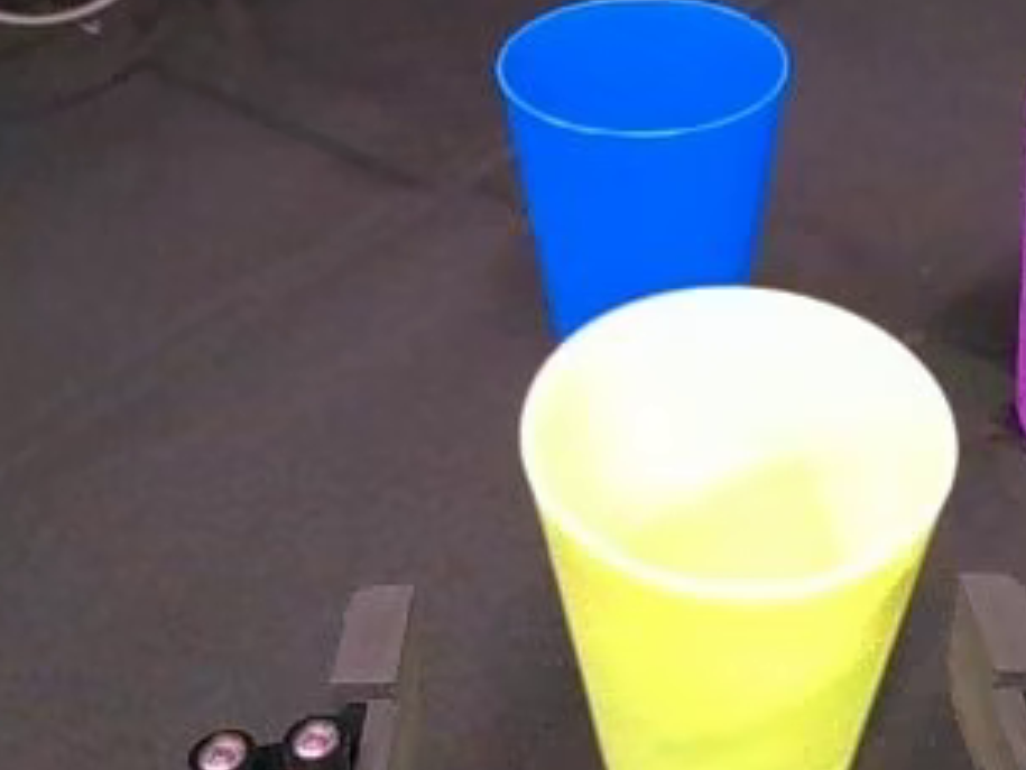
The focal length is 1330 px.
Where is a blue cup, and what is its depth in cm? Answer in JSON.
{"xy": [637, 146], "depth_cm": 26.5}
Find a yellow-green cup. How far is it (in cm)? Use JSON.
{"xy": [735, 553], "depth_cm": 23.7}
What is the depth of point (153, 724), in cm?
24.9
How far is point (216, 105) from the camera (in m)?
0.44
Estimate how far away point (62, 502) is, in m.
0.30
